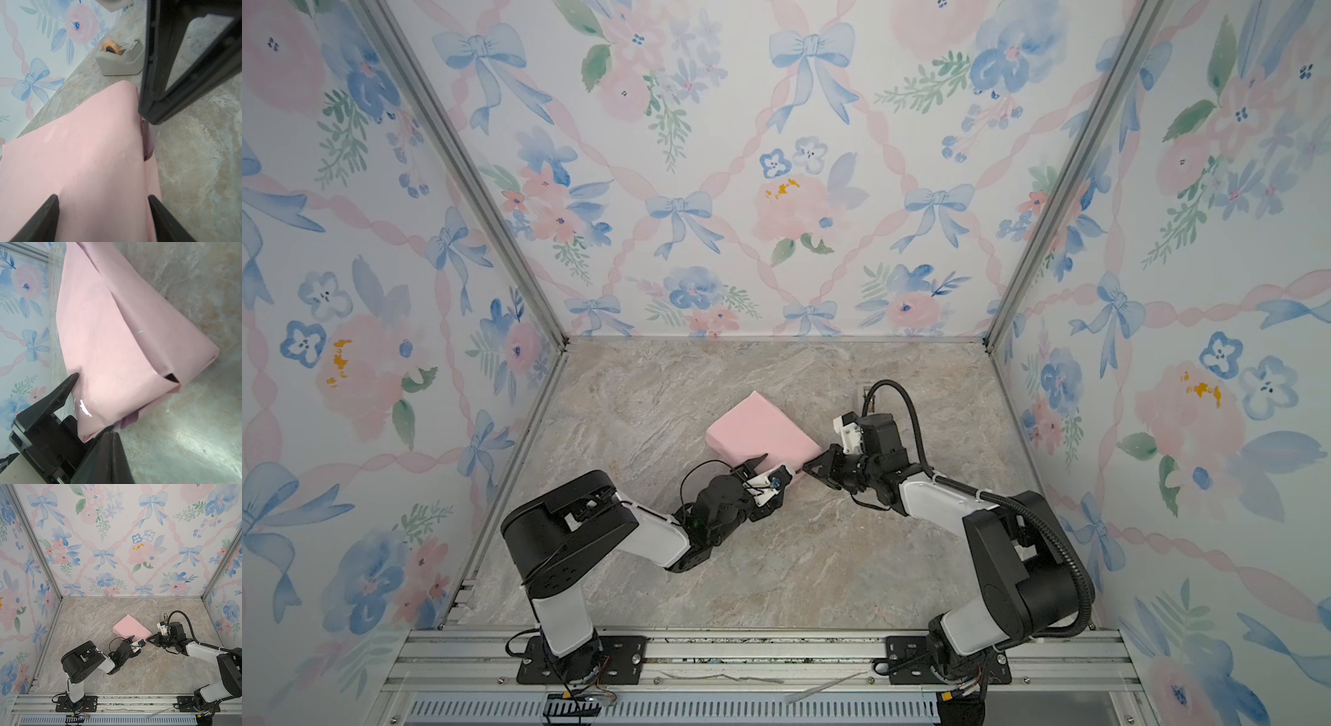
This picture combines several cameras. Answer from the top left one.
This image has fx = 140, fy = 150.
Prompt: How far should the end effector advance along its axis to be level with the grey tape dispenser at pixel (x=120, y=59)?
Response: 24cm forward.

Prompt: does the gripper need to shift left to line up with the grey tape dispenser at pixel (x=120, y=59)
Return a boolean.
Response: False

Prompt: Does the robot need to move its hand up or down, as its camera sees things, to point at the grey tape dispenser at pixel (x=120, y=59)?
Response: It has to go up to point at the grey tape dispenser at pixel (x=120, y=59).

